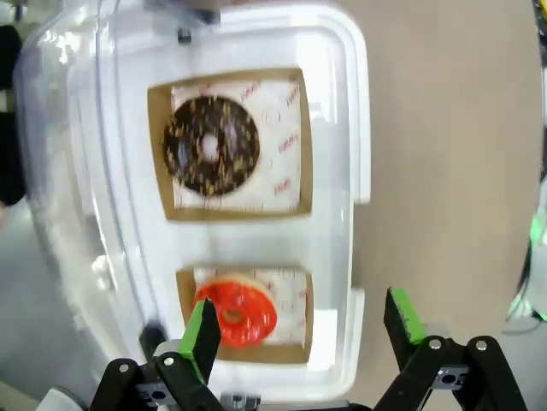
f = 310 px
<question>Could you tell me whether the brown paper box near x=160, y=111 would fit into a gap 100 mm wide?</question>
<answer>no</answer>
